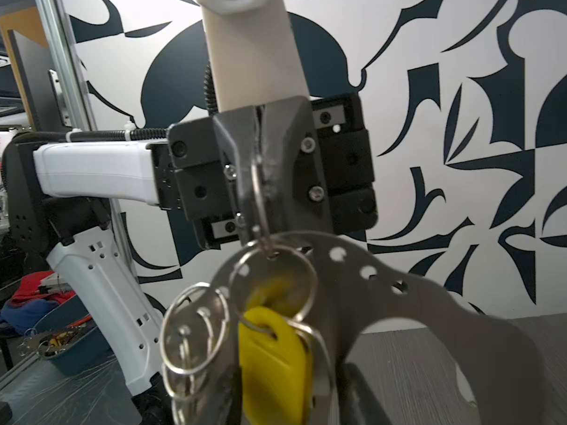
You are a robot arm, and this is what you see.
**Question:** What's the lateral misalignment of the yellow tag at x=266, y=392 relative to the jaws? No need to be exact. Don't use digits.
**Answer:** Six millimetres to the left.

